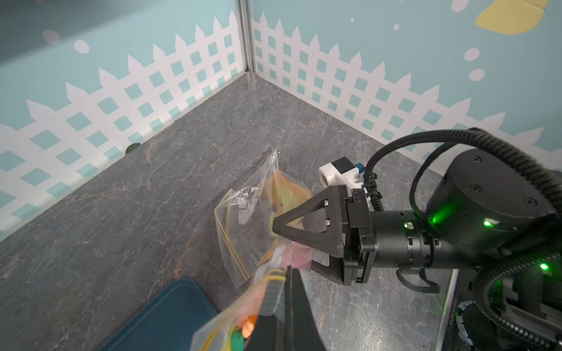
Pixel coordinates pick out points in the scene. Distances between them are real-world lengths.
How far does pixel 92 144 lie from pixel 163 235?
27.4cm

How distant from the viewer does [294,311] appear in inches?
2.68

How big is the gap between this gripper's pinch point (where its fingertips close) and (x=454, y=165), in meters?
0.144

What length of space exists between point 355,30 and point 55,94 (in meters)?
0.611

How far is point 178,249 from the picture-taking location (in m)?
0.371

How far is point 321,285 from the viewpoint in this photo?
349mm

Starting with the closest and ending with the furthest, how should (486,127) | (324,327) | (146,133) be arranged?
(324,327)
(486,127)
(146,133)

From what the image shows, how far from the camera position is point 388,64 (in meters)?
0.444

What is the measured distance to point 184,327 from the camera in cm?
30.7

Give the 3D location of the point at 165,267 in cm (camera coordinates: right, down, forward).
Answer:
(-21.4, 16.5, 35.4)

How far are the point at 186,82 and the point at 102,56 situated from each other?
190 mm

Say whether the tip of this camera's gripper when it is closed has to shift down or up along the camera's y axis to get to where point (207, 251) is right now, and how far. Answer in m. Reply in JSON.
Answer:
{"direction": "down", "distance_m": 0.095}

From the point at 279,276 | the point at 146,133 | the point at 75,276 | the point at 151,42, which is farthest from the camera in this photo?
the point at 146,133

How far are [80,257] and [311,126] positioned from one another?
55.4 centimetres

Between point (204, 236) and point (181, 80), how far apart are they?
1.343 ft

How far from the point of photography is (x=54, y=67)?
0.346 meters

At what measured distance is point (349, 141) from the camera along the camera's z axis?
52.8 centimetres

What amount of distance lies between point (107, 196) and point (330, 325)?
49.9cm

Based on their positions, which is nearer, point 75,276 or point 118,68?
point 75,276

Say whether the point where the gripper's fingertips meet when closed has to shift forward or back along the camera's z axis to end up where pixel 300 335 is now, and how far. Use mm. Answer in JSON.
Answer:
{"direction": "back", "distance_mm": 36}

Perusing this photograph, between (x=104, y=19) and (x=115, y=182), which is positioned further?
(x=115, y=182)

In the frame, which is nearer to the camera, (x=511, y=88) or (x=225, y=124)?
(x=511, y=88)

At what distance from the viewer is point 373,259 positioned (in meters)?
0.171

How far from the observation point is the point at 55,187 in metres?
0.428

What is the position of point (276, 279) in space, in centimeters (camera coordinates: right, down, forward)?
(-0.3, 4.4, 8.4)

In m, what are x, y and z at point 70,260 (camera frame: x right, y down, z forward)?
(-0.384, 0.153, 0.353)

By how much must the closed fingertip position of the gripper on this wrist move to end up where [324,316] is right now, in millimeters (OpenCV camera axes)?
(68, 178, 230)
